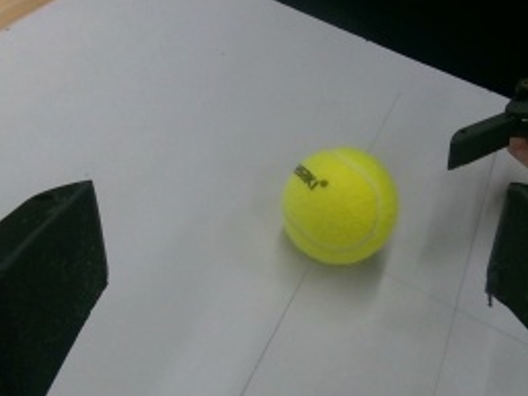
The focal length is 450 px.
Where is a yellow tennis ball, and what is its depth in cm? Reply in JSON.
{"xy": [340, 204], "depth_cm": 23.1}
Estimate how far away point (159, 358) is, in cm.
22.7
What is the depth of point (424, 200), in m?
0.326
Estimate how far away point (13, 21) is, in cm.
39.2
